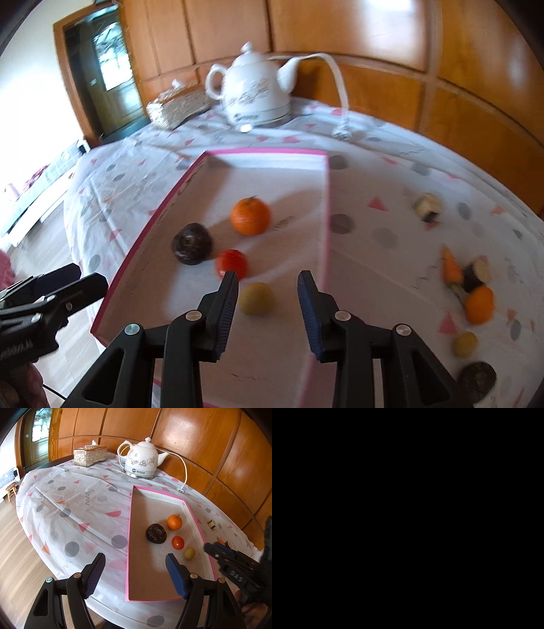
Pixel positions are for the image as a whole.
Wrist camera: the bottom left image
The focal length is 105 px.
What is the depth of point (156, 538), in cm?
19.9
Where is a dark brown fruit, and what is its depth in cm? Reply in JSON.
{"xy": [156, 533], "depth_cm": 20.4}
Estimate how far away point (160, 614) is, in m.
0.125
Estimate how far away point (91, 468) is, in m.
0.407
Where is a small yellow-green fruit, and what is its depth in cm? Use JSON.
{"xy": [189, 553], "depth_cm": 19.4}
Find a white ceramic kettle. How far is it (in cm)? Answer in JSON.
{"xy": [142, 459], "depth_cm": 36.4}
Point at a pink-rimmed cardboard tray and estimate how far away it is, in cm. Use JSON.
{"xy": [130, 527], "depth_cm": 19.2}
